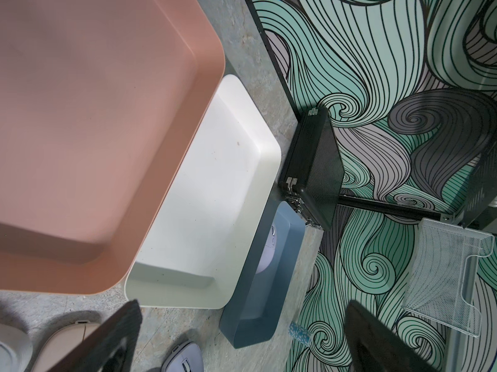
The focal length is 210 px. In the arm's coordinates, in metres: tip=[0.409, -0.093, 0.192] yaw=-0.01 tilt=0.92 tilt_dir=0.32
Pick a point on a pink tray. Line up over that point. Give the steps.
Pink tray: pixel (82, 84)
Spot straight below the gripper: (100, 220)
Offset right in the image ≈ 0.000 m
Offset up in the image ≈ 0.116 m
Image right, in the arm's axes = (cos(yaw), sin(yaw)) = (cos(-0.01), sin(-0.01)) = (1.000, -0.010)
Image up, in the arm's axes = (-sin(yaw), cos(yaw)) = (0.010, 1.000)
Move = offset right × image right + offset up × image up = 0.000 × (1.000, -0.010) + 0.116 × (0.010, 1.000) = (0.001, 0.116) m
Goal = tip + move = (0.409, -0.093) + (0.001, 0.116) = (0.410, 0.023) m
Length of the move = √(0.001² + 0.116²) = 0.116 m
Lined up already (within 0.02 m)? 0.116 ≥ 0.02, so no
